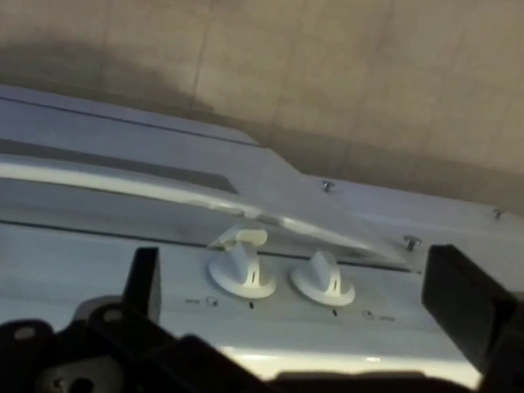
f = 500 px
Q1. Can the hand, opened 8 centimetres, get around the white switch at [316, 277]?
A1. Yep

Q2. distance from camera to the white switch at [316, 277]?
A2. 43.0 centimetres

